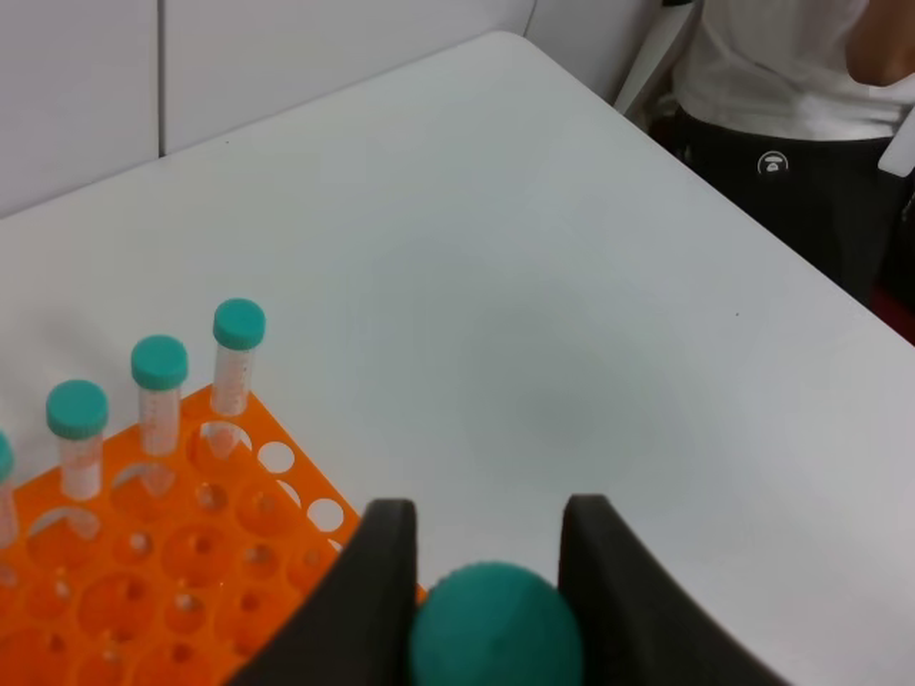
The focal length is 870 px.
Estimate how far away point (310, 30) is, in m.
0.495
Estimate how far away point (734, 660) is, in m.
0.082
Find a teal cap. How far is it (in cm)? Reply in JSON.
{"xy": [495, 629], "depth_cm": 9.3}
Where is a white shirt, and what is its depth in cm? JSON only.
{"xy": [802, 86], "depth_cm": 71.1}
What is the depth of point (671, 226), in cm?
57.5
